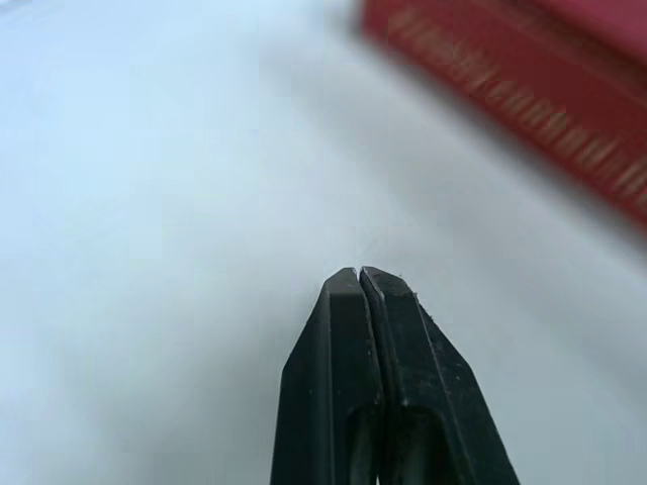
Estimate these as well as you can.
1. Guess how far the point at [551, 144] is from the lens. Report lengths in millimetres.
approximately 128 millimetres
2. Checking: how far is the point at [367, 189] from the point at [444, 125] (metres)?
approximately 0.042 metres
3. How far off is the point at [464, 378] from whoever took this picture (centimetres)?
approximately 6.2 centimetres
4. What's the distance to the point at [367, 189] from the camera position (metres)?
approximately 0.125 metres
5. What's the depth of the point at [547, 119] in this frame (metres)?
approximately 0.124 metres
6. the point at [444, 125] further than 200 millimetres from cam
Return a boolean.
false
